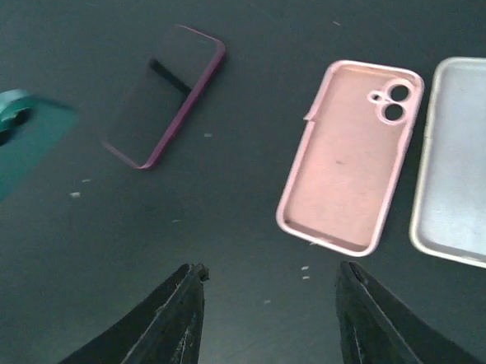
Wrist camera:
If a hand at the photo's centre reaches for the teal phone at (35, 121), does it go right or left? Left
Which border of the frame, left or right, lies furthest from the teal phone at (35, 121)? Right
